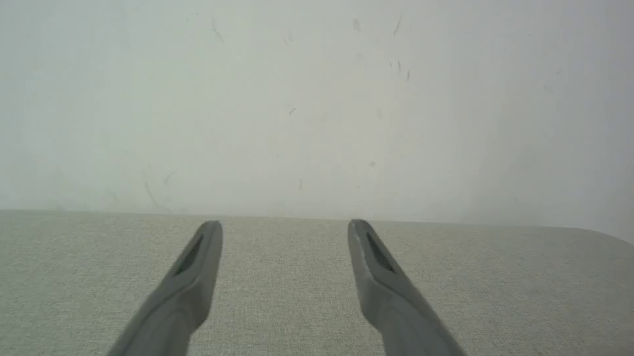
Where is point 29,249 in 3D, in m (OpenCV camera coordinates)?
(-0.300, 0.073, 0.308)

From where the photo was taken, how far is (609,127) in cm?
63.1

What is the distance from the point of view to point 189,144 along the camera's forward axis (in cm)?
52.4

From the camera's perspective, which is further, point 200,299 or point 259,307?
point 259,307

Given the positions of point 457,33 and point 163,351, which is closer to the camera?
point 163,351

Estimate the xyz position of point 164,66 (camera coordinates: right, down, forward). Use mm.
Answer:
(-225, -164, 474)

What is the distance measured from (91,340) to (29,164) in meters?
0.441

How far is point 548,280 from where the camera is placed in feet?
1.199

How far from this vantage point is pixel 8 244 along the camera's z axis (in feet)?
1.020

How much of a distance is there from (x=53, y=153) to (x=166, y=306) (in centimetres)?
58.7

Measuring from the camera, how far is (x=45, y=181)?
0.511 m

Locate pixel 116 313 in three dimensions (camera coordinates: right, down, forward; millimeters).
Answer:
(-162, 109, 240)

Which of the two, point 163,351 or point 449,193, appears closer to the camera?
point 163,351

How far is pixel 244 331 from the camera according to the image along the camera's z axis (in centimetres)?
24.1

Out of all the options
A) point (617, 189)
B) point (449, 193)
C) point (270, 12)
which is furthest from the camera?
point (617, 189)

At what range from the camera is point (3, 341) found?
0.667ft

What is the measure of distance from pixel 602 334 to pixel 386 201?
0.370 metres

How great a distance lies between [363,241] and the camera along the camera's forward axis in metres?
0.095

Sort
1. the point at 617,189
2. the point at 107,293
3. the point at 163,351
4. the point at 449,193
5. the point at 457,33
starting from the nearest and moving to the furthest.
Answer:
the point at 163,351, the point at 107,293, the point at 457,33, the point at 449,193, the point at 617,189

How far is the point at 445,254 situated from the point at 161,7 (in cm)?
49.6

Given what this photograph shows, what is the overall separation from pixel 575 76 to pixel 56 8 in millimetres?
815

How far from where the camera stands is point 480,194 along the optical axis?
0.646 m

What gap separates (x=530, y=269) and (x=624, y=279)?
0.457ft
